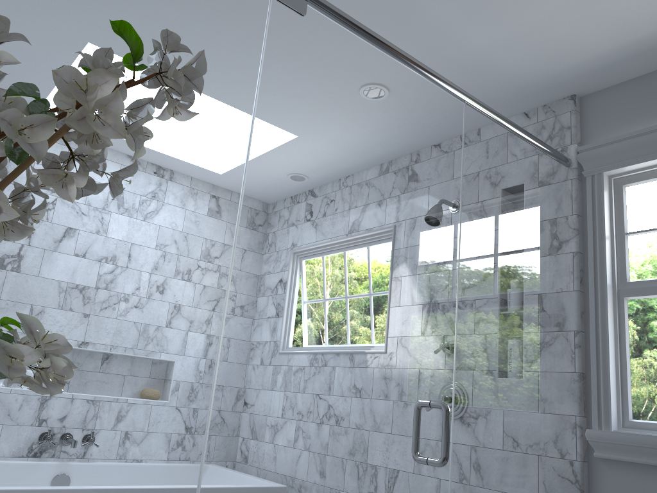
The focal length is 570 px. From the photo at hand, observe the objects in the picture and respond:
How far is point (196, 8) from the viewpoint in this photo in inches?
210

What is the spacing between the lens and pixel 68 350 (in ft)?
2.15

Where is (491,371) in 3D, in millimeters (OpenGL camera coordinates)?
(1335, -1030, -4670)

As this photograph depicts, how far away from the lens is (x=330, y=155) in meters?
6.04

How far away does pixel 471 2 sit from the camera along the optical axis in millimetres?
2029

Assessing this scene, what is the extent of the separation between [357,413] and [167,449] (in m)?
1.62

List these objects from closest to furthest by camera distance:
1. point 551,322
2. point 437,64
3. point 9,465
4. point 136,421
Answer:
point 437,64, point 9,465, point 136,421, point 551,322

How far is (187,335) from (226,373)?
0.51 meters

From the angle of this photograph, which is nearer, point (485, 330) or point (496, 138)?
point (485, 330)

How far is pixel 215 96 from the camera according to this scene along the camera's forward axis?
5631mm

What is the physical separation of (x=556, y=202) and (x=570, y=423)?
229cm

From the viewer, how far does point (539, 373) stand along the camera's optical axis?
4.77m

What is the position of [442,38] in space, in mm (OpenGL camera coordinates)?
(449, 818, -2242)

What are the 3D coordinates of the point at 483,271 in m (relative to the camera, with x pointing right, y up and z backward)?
(1.44, -0.24, -5.28)

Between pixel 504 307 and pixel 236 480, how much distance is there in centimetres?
272

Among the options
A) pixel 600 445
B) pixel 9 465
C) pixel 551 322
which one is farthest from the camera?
pixel 551 322

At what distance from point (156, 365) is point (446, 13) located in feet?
13.6

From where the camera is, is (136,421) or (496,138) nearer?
(136,421)

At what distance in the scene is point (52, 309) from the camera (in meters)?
5.00

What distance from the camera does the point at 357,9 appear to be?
2.13m

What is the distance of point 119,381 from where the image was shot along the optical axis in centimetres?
497

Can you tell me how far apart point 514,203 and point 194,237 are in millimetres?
3334

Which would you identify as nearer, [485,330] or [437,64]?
[437,64]
